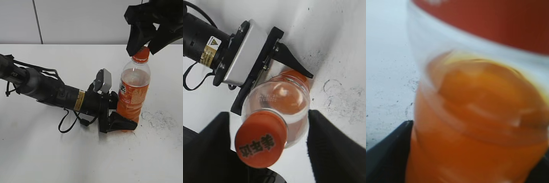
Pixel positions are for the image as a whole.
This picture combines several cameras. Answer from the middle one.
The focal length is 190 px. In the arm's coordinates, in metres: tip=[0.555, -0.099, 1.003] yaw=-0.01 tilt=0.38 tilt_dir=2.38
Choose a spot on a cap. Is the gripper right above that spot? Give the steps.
Cap: at (260, 139)
Spot straight below the gripper: (269, 126)
Offset right in the image ≈ 0.001 m
Offset up in the image ≈ 0.000 m
Image right, in the arm's axes = (cos(yaw), sin(yaw)) = (cos(-0.01), sin(-0.01)) = (1.000, -0.010)
Image up, in the arm's axes = (-sin(yaw), cos(yaw)) = (0.010, 1.000)
Move = offset right × image right + offset up × image up = 0.001 × (1.000, -0.010) + 0.000 × (0.010, 1.000) = (0.001, 0.000) m
Goal = tip + move = (0.555, -0.099) + (0.001, 0.000) = (0.556, -0.099) m
Distance to move = √(0.001² + 0.000²) = 0.001 m
Lined up (within 0.02 m)? 0.001 < 0.02, so yes
